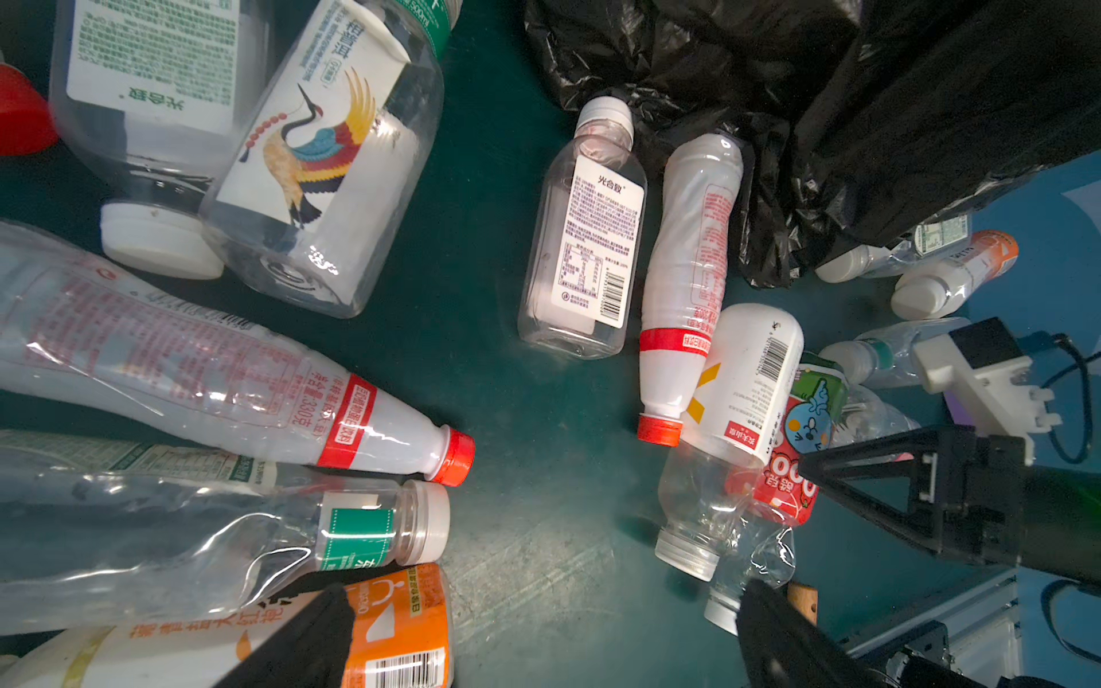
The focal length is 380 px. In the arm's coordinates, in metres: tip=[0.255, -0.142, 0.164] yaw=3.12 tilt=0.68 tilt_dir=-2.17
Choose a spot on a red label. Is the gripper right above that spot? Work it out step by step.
Red label: at (353, 414)
Going straight down, the gripper lands at: (447, 491)
Offset right in the image ~ -0.047 m
Offset up in the image ~ 0.040 m
Image right, in the arm's axes = (cos(yaw), sin(yaw)) = (cos(3.12), sin(3.12)) = (-1.000, 0.022)
Image up, in the arm's axes = (-sin(yaw), cos(yaw)) = (-0.022, -1.000)
Move = offset right * image right + offset up * image up = -0.047 * (-1.000, 0.022) + 0.040 * (-0.022, -1.000) = (0.046, -0.041) m
New position = tip + move = (0.255, -0.142) + (0.046, -0.041) = (0.301, -0.183) m
Length of the move = sqrt(0.046**2 + (-0.041)**2) = 0.062 m
Lined up (within 0.02 m)? 0.062 >= 0.02, so no
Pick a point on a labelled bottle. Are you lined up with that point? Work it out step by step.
Labelled bottle: at (578, 282)
Going straight down, the gripper lands at: (447, 491)
Offset right in the image ~ 0.074 m
Offset up in the image ~ 0.112 m
Image right, in the arm's axes = (cos(yaw), sin(yaw)) = (cos(3.12), sin(3.12)) = (-1.000, 0.022)
Image up, in the arm's axes = (-sin(yaw), cos(yaw)) = (-0.022, -1.000)
Move = offset right * image right + offset up * image up = 0.074 * (-1.000, 0.022) + 0.112 * (-0.022, -1.000) = (-0.076, -0.110) m
New position = tip + move = (0.255, -0.142) + (-0.076, -0.110) = (0.179, -0.252) m
Length of the move = sqrt((-0.076)**2 + (-0.110)**2) = 0.134 m
Lined up (within 0.02 m)? 0.134 >= 0.02, so no
